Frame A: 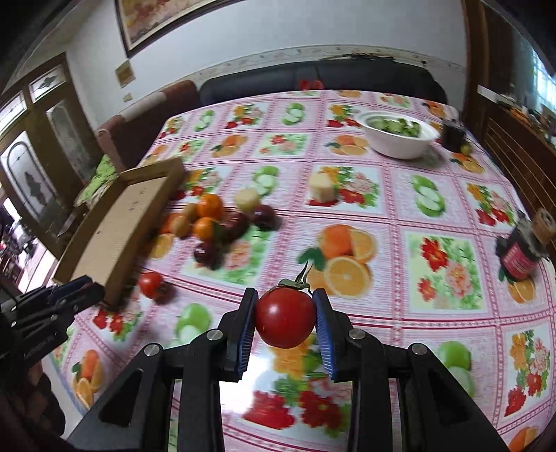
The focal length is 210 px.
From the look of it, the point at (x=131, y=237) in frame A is 24.0 centimeters from the camera.
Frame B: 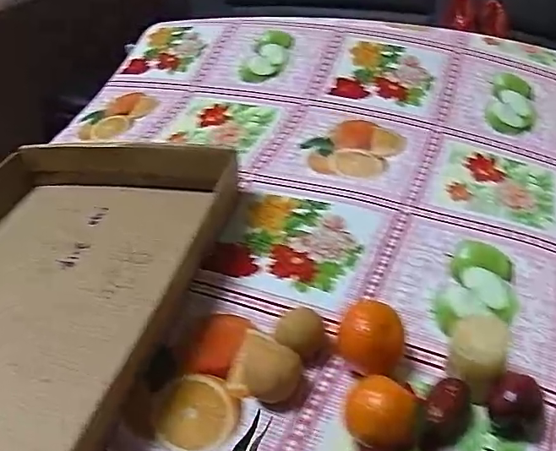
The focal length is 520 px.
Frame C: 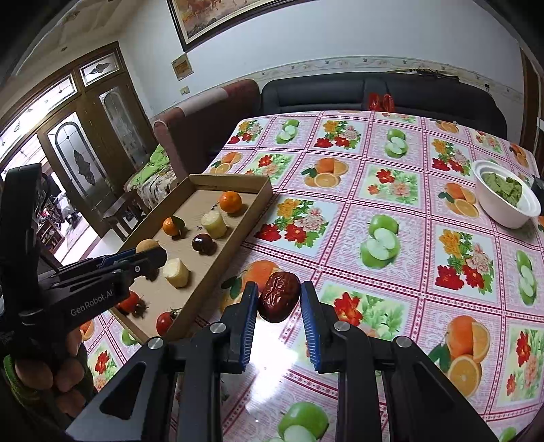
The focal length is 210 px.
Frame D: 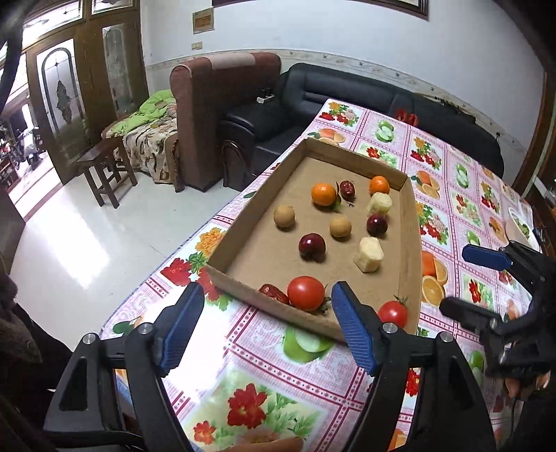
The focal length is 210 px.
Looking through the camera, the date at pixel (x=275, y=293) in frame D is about 18.6 centimeters away.
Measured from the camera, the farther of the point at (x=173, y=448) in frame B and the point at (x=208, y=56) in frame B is the point at (x=208, y=56) in frame B.
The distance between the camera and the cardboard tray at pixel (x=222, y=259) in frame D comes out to 21.1 centimeters.
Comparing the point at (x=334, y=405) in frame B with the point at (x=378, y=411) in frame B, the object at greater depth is the point at (x=334, y=405) in frame B.
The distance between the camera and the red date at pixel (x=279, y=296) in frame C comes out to 11.0 centimeters.
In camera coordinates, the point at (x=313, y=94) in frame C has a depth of 121.4 centimeters.
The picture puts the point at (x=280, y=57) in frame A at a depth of 120.1 centimeters.
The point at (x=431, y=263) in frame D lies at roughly 23.9 centimeters from the camera.
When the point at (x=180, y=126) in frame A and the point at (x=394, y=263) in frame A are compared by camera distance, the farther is the point at (x=180, y=126) in frame A.
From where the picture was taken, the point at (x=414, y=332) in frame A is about 14.8 centimeters away.
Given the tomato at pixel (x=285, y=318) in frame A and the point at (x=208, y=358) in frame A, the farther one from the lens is the tomato at pixel (x=285, y=318) in frame A.
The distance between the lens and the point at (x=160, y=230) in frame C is 36.3 centimeters.
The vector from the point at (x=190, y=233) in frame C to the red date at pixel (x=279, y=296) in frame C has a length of 26.7 centimeters.
